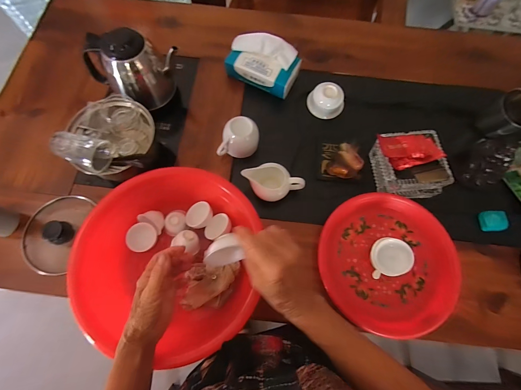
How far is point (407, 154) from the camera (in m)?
0.518
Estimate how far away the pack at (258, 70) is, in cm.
61.4
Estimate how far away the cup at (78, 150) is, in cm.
48.6
